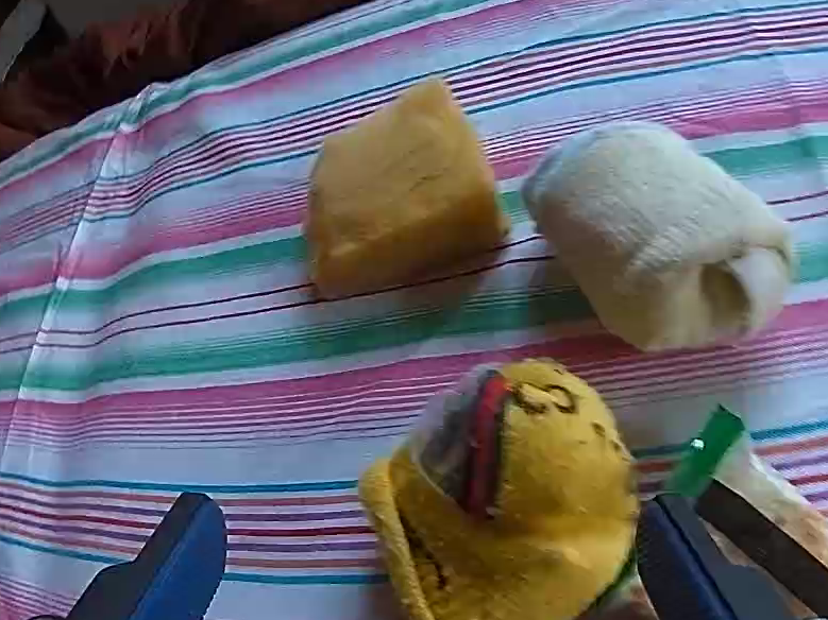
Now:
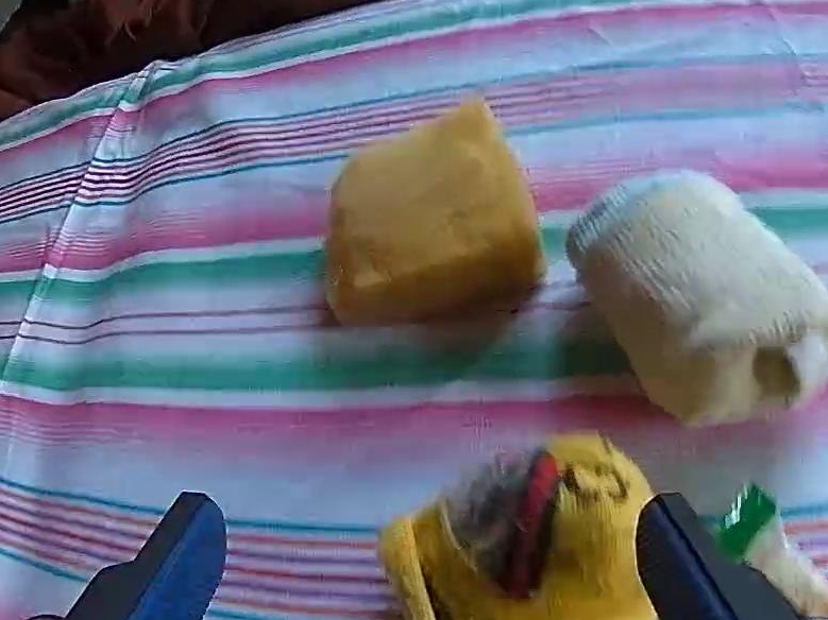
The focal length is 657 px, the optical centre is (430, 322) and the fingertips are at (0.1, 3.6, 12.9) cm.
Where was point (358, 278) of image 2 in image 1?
[335, 250]
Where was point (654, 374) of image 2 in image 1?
[610, 308]
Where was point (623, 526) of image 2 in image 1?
[575, 438]
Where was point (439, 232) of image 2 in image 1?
[403, 200]
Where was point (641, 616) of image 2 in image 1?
[610, 533]
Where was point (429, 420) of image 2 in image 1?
[411, 375]
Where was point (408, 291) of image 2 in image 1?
[380, 256]
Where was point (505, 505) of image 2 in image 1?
[460, 428]
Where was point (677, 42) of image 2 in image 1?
[631, 11]
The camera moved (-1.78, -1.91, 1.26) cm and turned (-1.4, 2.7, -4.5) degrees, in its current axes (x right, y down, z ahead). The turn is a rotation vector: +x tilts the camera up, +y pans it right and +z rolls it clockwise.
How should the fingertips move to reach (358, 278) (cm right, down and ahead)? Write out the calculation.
Same point in image 1: (335, 250)
Lens distortion: small
With the camera's turn undone = (335, 250) rotated by (1.4, -2.7, 4.5) degrees = (309, 225)
Parallax in y = 225 − 278 = -53 px
Pixels from centre = 225 − 322 = -97 px
Depth = (focal length × move down − pixels from centre × move ahead) ÷ parallax = (657 × (-1.91) − (-97) × 1.26) ÷ (-53) = (-1254.87 − (-122.22)) ÷ (-53) = -1132.65 ÷ (-53) = 21.4 cm
Right of the camera = (x − centre x) × depth ÷ focal length = (358 − 430) × 21.4 ÷ 657 = -2.3 cm
Down from the camera = (y − centre y) × depth ÷ focal length = (278 − 322) × 21.4 ÷ 657 = -1.4 cm
Offset = (right, down, depth) − fingertips = (-2.3, -1.4, 21.4) − (0.1, 3.6, 12.9) = (-2.4, -5.0, 8.5) cm
Would the fingertips close on that exact spot? no
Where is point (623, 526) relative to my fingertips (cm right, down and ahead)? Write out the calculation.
Same point in image 1: (575, 438)
Lens distortion: too large to triangulate
Depth by eye ≈ 12.9 cm
Right of the camera ≈ 4.0 cm
Down from the camera ≈ 4.3 cm
Offset = (right, down, depth) − fingertips = (4.0, 4.3, 12.9) − (0.1, 3.6, 12.9) = (3.9, 0.7, 0.0) cm
Would the fingertips close on that exact spot? maybe
